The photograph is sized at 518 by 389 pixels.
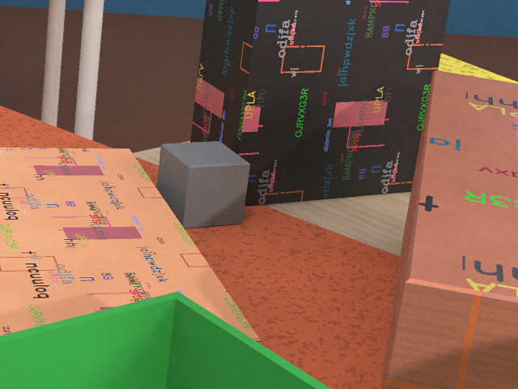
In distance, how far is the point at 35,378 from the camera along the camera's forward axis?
274mm

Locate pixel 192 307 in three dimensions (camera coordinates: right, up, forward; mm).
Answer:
(-16, -27, 291)

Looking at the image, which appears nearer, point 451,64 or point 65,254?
point 65,254

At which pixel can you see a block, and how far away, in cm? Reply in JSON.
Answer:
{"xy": [203, 183], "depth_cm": 43.8}

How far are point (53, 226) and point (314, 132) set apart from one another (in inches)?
4.79

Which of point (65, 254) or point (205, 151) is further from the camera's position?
point (205, 151)

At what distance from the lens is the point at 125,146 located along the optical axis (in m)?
2.523

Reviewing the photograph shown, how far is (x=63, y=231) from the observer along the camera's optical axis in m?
0.394

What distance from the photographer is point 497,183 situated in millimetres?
328

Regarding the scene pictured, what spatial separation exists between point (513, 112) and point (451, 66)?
19.8 cm

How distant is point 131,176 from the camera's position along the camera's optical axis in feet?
1.475

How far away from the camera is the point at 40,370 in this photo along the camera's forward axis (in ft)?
0.899

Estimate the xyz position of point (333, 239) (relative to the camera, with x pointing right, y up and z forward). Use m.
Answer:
(0.027, -0.016, 0.452)

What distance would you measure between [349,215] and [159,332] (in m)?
0.193

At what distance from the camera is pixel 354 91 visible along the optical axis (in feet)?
1.564

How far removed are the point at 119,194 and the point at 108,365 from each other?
150 millimetres

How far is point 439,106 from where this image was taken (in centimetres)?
39.4

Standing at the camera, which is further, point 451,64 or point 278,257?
point 451,64
